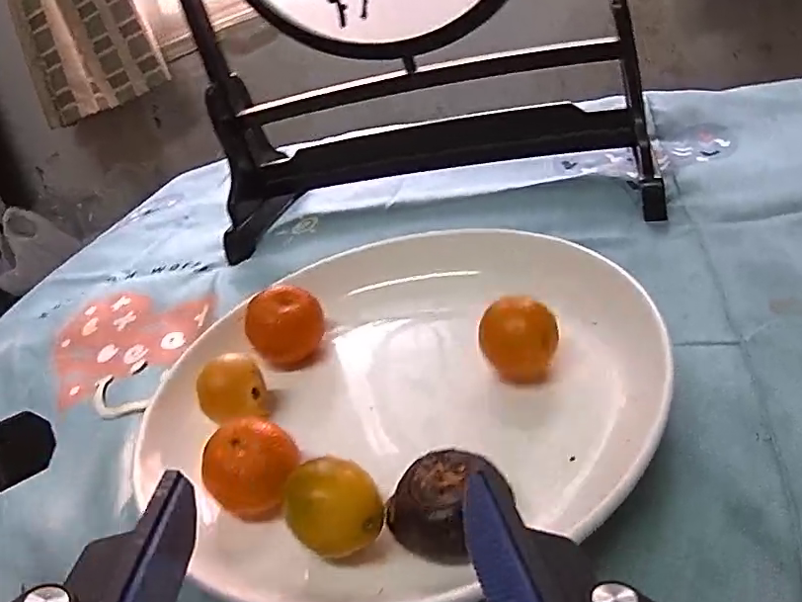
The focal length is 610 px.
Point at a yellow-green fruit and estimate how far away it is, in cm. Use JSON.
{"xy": [333, 507], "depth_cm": 21.4}
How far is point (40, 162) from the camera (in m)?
1.51
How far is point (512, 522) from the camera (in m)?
0.10
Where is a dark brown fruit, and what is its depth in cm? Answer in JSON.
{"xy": [437, 505], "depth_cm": 20.6}
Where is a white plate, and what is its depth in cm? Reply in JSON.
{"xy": [619, 377], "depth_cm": 25.1}
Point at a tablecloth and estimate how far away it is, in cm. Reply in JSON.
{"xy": [787, 396], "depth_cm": 20.5}
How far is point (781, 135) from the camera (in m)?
0.39
